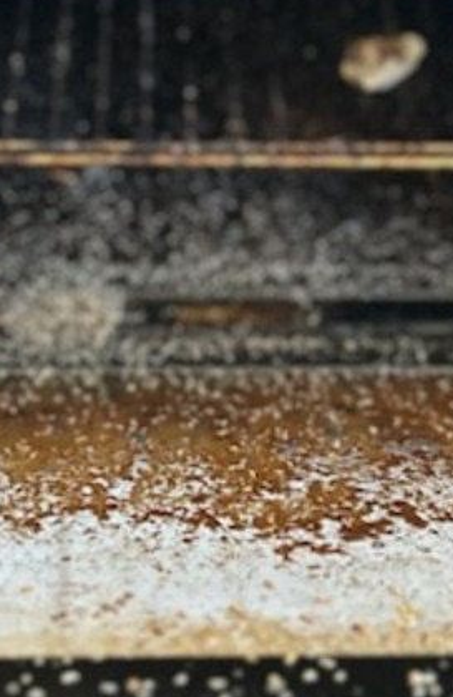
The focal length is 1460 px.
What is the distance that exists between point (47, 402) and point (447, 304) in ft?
1.17

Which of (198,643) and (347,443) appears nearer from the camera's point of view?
(198,643)

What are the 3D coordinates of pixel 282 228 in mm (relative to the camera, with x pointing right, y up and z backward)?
(49, 105, -1264)

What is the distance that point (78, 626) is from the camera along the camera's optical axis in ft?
2.47

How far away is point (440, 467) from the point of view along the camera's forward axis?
2.85 ft

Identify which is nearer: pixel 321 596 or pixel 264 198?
pixel 321 596

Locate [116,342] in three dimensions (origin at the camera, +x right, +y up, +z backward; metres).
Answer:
(-0.08, 0.00, -1.12)

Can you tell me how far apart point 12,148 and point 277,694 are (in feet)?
1.89

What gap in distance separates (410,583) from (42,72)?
0.75 metres

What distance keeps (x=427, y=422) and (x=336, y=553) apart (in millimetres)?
167

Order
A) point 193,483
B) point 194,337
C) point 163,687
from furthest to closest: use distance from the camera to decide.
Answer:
point 194,337, point 193,483, point 163,687

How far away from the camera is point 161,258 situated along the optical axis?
123cm

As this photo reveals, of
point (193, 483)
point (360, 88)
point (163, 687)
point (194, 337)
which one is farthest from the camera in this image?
point (360, 88)

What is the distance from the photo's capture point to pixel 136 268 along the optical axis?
1218 millimetres

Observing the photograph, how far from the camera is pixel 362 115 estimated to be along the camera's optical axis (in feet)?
4.31

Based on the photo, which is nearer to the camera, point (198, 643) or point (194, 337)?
point (198, 643)

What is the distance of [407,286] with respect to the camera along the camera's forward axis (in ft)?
3.94

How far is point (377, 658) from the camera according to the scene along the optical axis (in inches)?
29.1

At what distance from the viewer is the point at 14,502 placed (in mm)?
838

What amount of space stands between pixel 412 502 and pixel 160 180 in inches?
22.5

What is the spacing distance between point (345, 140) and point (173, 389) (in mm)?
369

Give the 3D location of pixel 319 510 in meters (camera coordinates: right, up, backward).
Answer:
(0.05, -0.09, -0.83)

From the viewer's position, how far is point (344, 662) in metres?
0.74
